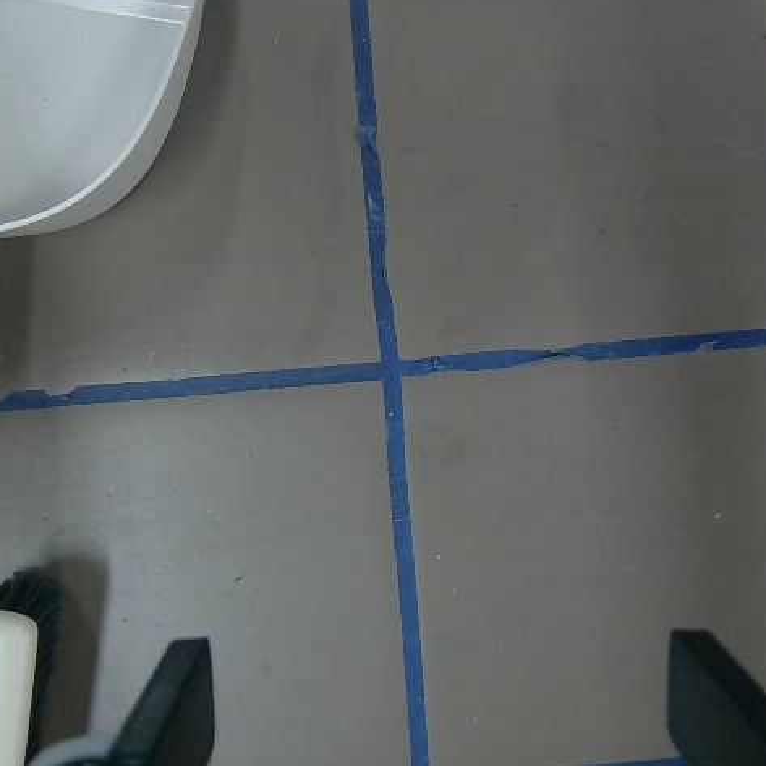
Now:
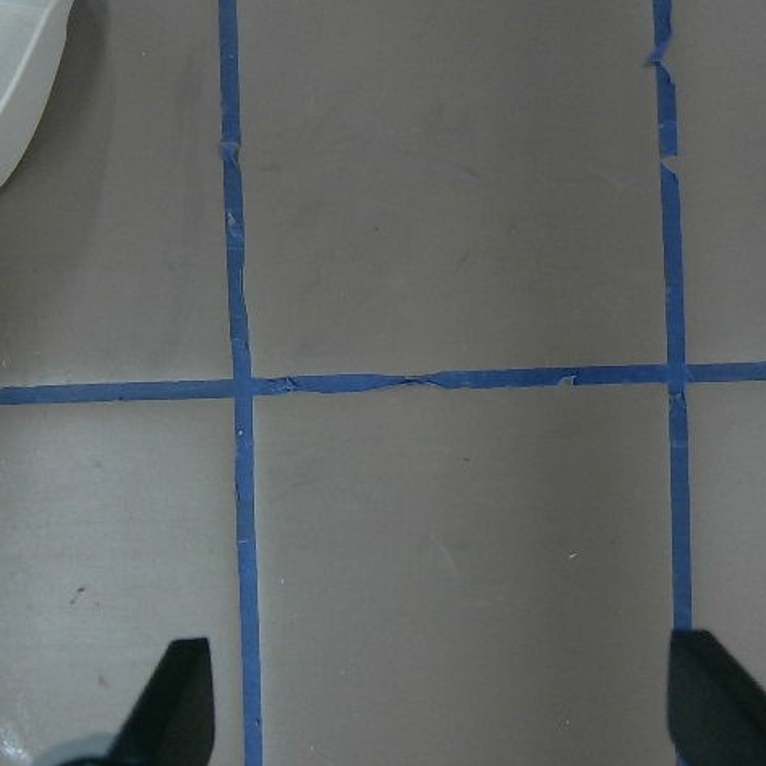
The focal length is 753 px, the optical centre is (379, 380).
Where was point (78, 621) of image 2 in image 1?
[237, 609]
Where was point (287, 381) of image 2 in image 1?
[434, 361]
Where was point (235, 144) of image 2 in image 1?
[372, 128]
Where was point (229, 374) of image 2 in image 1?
[376, 357]
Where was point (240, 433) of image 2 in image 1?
[390, 414]
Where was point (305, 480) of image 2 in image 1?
[456, 457]
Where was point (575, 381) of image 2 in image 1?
[714, 346]
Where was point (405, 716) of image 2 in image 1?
[565, 681]
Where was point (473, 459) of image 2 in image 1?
[619, 427]
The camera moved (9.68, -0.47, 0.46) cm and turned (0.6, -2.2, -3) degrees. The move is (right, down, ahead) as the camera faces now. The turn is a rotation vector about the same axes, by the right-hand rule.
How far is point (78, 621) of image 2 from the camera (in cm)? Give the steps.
In image 1: (237, 609)
Lens distortion: small
Corrected for the turn = (237, 609) rotated by (-0.6, 2.2, 3) degrees = (254, 609)
Parallax in x = 254 - 78 = 176 px
Pixels from centre = 254 - 379 = -125 px
Depth = (focal length * move right - pixels from centre * move ahead) / parallax = (753 * 9.68 - (-125) * 0.46) / 176 = (7289.04 - (-57.5)) / 176 = 7346.54 / 176 = 41.7 cm
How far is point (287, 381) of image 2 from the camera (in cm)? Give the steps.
In image 1: (434, 361)
Lens distortion: small
Corrected for the turn = (434, 361) rotated by (-0.6, 2.2, 3) degrees = (464, 373)
Parallax in x = 464 - 287 = 177 px
Pixels from centre = 464 - 379 = 85 px
Depth = (focal length * move right - pixels from centre * move ahead) / parallax = (753 * 9.68 - 85 * 0.46) / 177 = (7289.04 - 39.1) / 177 = 7249.94 / 177 = 41.0 cm
